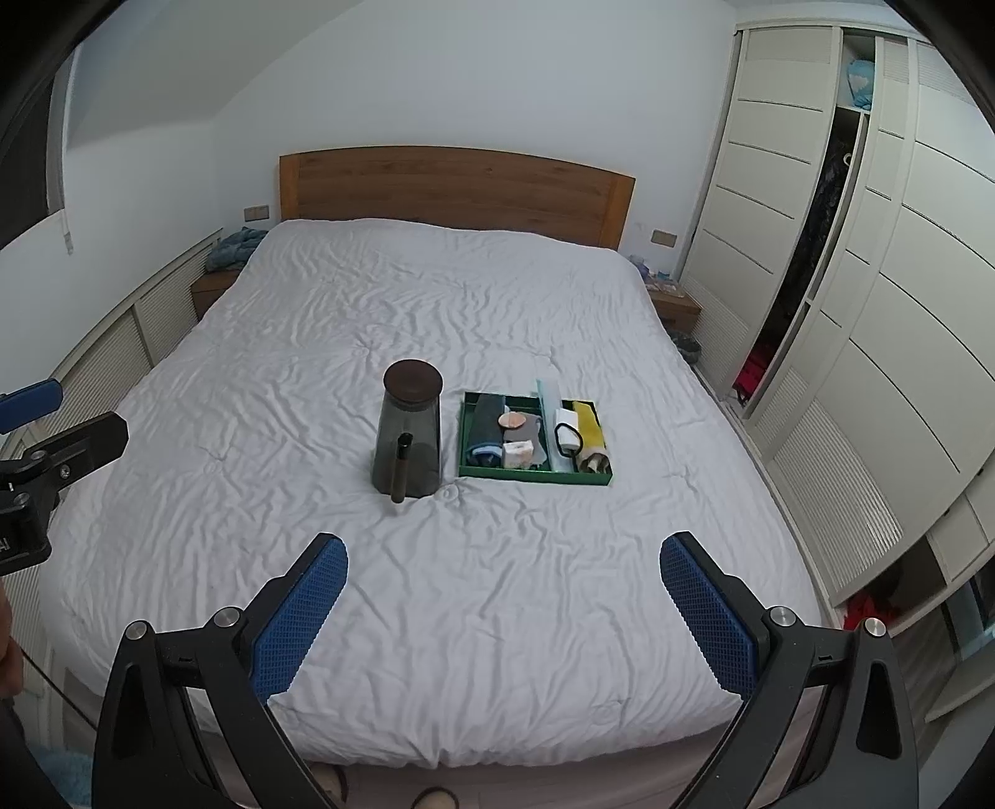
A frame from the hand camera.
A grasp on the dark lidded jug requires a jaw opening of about eleven centimetres.
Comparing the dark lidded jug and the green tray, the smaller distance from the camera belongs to the dark lidded jug.
